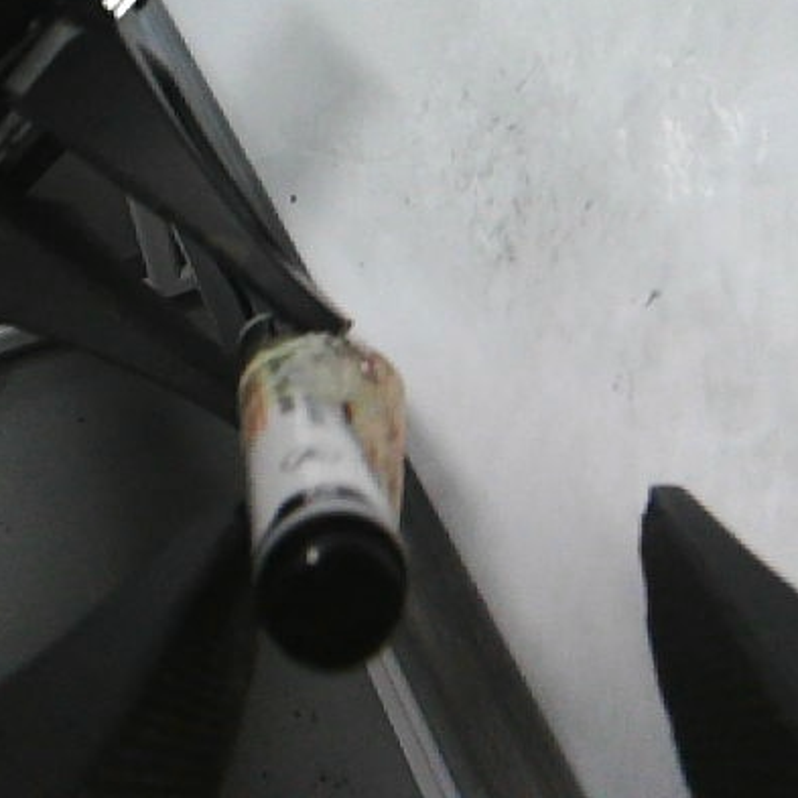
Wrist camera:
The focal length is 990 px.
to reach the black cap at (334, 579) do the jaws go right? No
